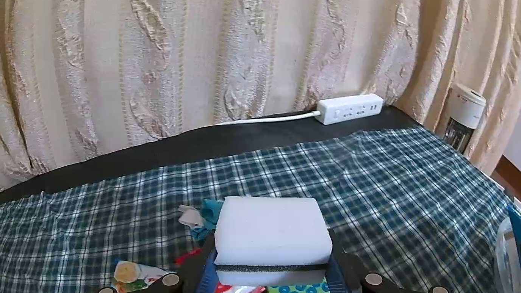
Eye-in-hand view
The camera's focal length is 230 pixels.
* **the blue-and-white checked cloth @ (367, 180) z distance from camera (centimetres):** 33.6
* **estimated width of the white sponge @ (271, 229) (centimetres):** 5.2
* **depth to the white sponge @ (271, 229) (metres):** 0.103
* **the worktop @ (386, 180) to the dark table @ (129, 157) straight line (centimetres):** 43.6
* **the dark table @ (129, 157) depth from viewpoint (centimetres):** 35.8
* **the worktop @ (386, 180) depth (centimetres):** 33.6
